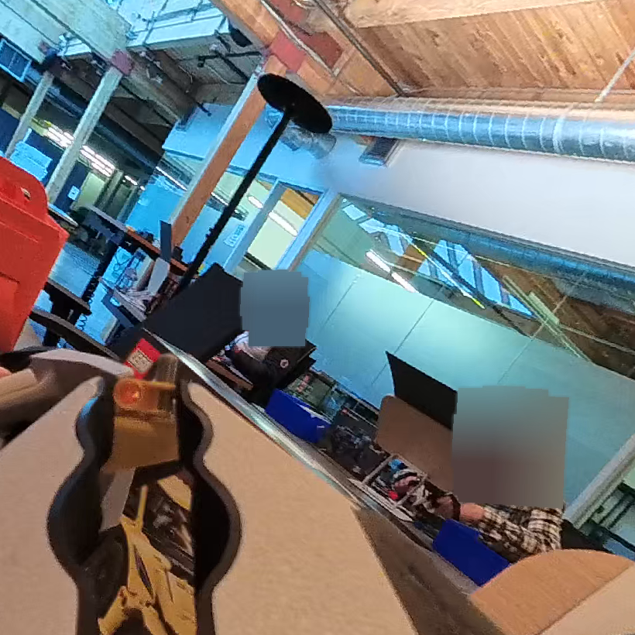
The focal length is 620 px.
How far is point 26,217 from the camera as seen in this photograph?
1.05 m

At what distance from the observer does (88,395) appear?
0.12m

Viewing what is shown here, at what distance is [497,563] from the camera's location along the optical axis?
1.91 m

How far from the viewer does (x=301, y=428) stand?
2543 mm

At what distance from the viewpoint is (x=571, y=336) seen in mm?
4595

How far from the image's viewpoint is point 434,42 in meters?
5.70

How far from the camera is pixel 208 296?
165.3cm
